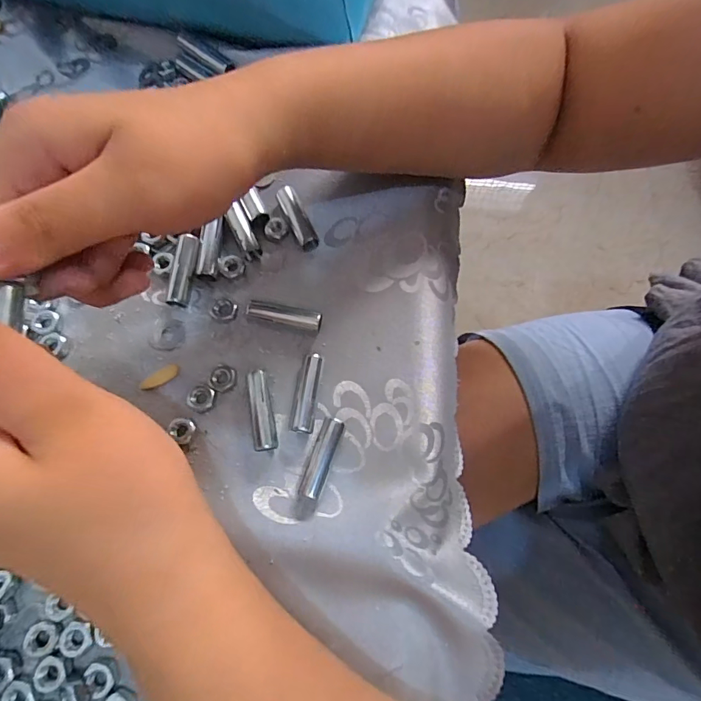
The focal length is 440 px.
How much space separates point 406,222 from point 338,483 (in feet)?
0.50

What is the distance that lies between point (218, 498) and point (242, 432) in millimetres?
33

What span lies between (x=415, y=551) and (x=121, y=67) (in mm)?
348

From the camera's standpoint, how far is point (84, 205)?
129mm

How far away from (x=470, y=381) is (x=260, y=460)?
0.17 meters

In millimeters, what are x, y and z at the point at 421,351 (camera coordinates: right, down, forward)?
(38, 0, 235)

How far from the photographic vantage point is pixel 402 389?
0.747 ft

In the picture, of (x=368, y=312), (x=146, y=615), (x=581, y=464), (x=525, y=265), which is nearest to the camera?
(x=146, y=615)

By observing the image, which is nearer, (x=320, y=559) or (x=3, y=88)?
(x=320, y=559)

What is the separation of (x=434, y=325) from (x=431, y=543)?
0.11 meters

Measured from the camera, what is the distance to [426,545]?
20.9 cm

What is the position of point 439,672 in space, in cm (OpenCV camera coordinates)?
(4.0, 14.5, 19.7)

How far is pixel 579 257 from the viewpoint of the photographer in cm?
110.7

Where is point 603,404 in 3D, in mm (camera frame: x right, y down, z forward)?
(192, 41, 331)

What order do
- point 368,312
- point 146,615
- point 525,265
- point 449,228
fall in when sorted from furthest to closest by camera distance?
point 525,265 > point 449,228 > point 368,312 > point 146,615

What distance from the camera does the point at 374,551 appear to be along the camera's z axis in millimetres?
198

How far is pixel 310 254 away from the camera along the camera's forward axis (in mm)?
251

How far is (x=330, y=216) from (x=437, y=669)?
236mm

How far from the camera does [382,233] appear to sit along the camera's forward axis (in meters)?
0.26

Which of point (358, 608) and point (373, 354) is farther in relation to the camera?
point (373, 354)

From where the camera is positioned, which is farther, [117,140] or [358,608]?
[358,608]

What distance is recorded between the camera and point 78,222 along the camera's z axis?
0.428 ft

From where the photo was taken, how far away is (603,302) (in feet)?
3.68
